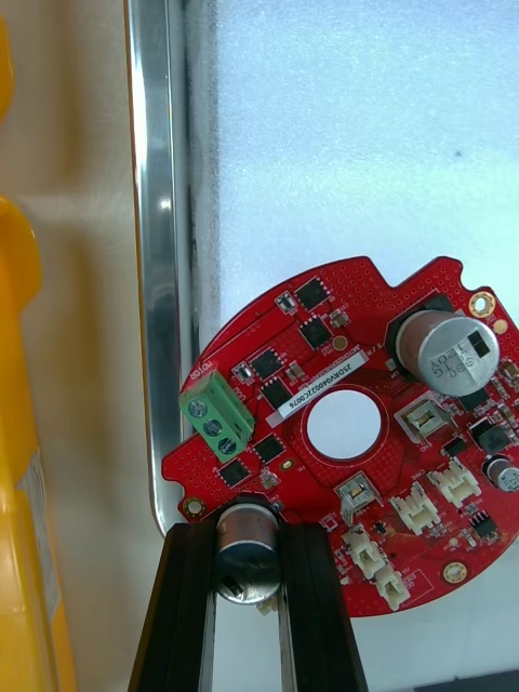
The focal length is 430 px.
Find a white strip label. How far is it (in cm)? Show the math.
Position in the image: (359, 359)
Opposite edges: (268, 421), (365, 354)
Size in the image = √((365 − 268)² + (421 − 354)²) = 118 px
Real size ≈ 2.9 cm
Depth = focal length × real size / size in the image = 430 × 2.9 / 118 = 10.6 cm
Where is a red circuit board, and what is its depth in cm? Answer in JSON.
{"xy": [310, 483], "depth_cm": 11.1}
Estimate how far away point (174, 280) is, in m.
0.14
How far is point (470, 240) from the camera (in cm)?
17.8
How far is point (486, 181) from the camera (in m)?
0.17
